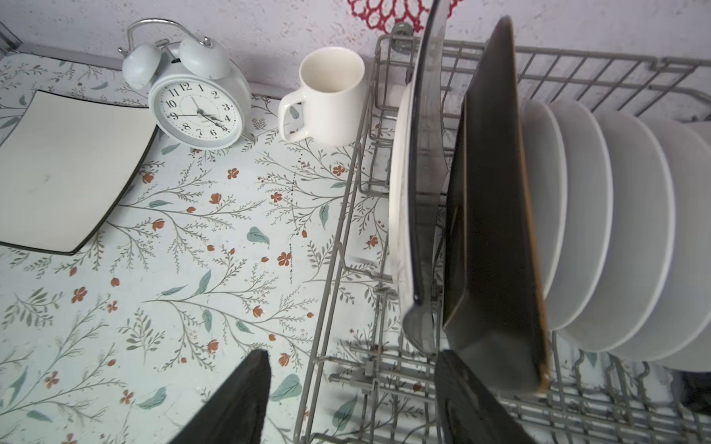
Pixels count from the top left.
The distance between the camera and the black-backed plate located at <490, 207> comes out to 5.1 inches.
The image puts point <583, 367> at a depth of 11.0 inches.
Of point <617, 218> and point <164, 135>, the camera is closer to point <617, 218>.
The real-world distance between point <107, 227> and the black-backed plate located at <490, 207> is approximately 17.2 inches.
